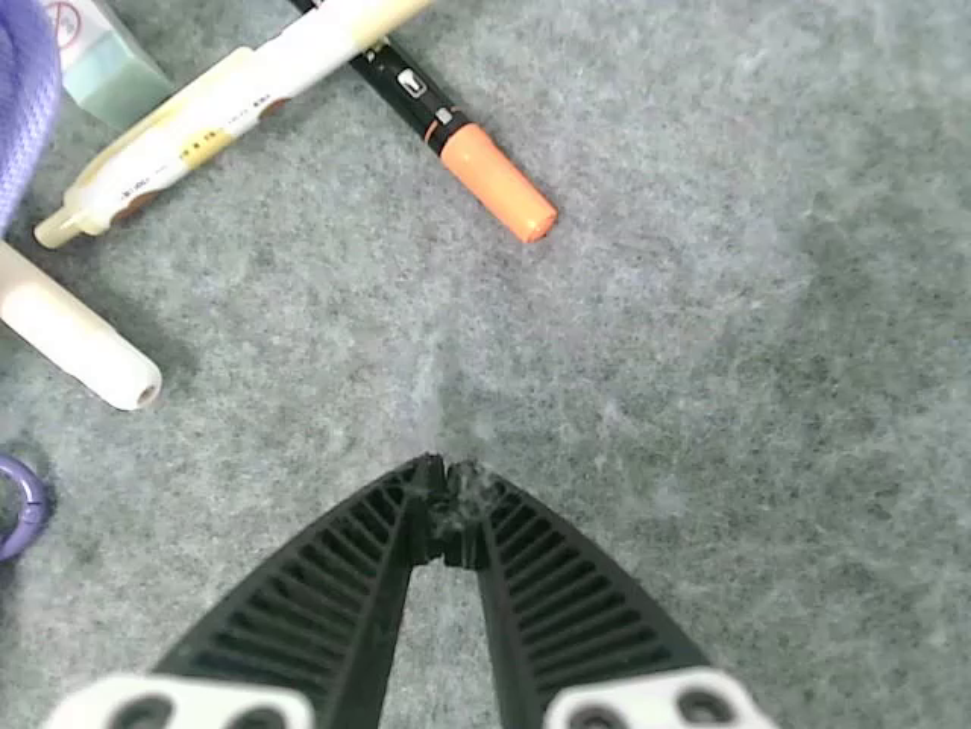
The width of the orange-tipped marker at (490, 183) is 1.0 cm.
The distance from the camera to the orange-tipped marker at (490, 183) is 14.1 cm.
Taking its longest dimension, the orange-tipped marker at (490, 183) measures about 2.8 cm.
